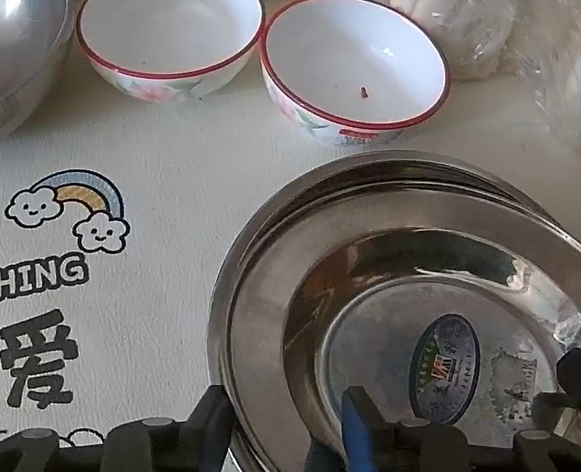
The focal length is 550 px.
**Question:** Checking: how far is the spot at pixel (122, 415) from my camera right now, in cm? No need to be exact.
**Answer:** 19 cm.

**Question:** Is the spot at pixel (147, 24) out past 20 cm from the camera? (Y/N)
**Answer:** Y.

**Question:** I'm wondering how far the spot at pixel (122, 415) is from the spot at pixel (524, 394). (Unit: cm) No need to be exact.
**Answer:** 15 cm.

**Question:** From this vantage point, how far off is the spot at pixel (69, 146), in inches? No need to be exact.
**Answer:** 10 in.

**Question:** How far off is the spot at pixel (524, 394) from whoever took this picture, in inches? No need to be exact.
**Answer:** 7 in.

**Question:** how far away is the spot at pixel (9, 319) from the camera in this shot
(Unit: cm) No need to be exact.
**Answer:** 20 cm.

